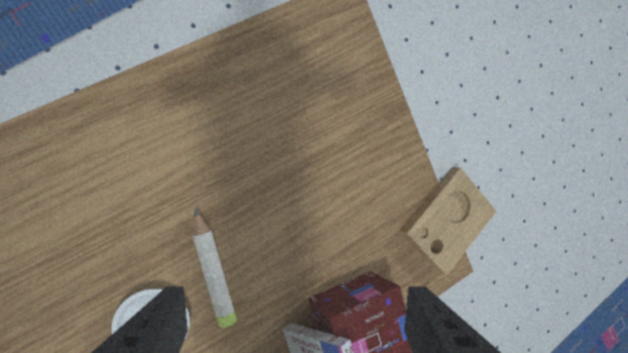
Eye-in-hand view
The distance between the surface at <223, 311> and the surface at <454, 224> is 24.3 centimeters.
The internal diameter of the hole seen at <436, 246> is 1.5 centimeters.
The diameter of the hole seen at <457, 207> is 3.3 centimeters.
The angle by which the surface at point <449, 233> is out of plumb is 90°.
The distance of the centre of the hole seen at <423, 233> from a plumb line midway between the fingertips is 22.4 centimeters.
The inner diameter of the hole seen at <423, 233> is 1.1 centimeters.
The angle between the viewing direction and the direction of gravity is 22°.
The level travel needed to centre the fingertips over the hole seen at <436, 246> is 24.2 centimeters.
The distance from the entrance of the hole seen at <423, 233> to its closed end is 0.4 centimeters.
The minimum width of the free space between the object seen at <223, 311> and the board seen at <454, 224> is 17.8 centimeters.
